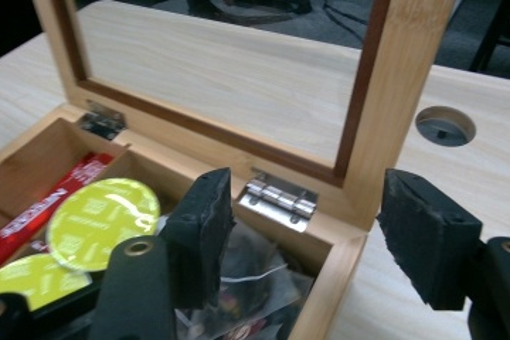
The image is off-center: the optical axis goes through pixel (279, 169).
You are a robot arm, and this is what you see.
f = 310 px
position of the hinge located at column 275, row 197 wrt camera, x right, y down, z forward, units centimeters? (-0.2, 1.4, 15.7)
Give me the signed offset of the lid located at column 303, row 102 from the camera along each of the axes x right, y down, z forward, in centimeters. (2.4, -6.7, 30.7)
